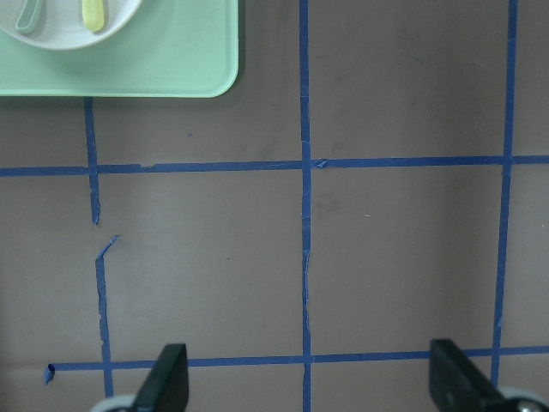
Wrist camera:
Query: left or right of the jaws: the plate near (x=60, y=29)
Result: Pretty sure it's left.
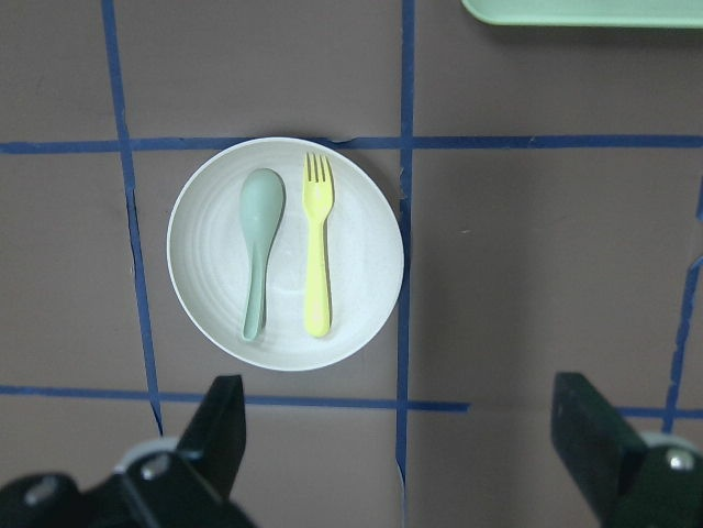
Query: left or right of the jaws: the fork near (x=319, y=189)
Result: Pretty sure it's left.
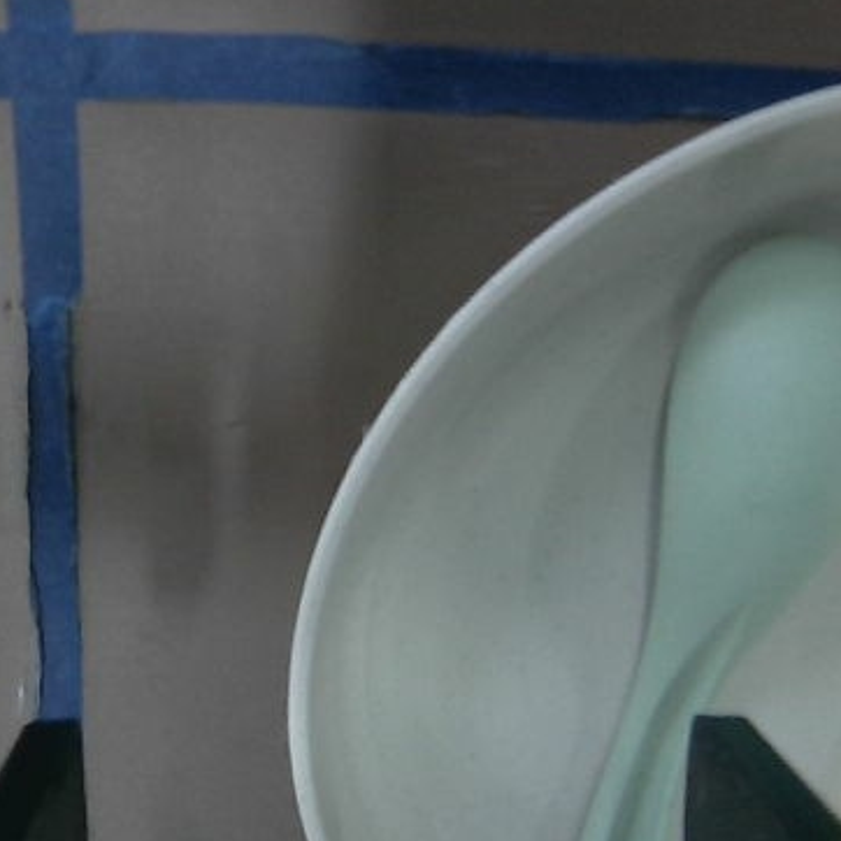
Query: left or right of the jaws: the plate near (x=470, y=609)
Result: Pretty sure it's right.
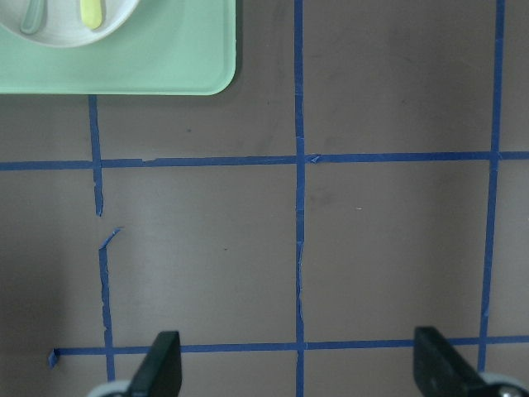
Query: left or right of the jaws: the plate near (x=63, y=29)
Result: Pretty sure it's left.
